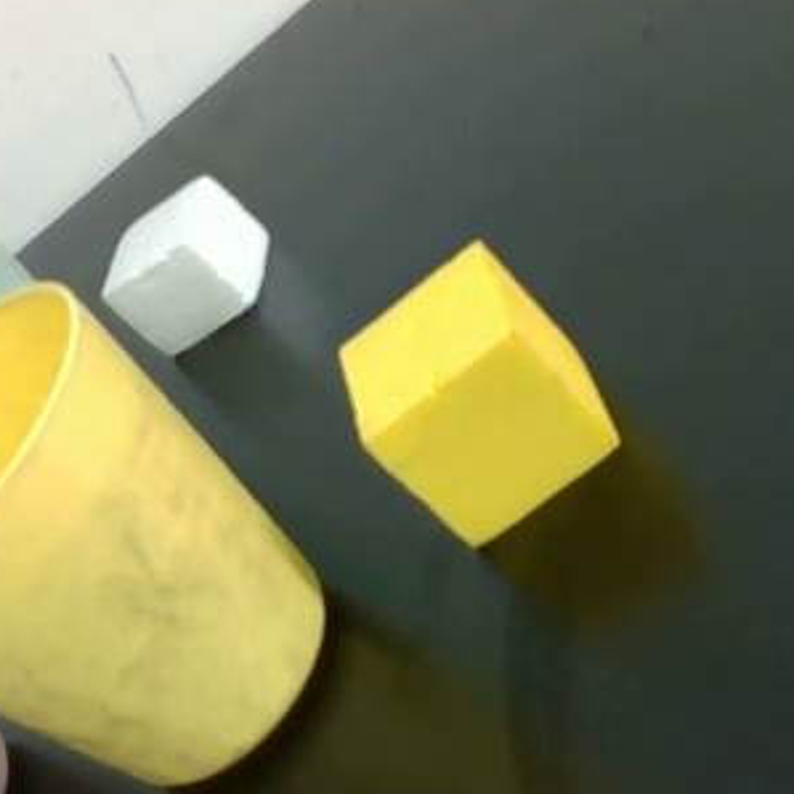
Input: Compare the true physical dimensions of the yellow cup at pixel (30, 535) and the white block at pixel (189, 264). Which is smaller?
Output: The white block
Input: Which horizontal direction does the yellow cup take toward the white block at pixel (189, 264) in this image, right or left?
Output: Right
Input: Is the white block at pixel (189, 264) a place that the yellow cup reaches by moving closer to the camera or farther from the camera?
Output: Farther
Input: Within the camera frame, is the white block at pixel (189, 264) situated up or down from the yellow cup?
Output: Up
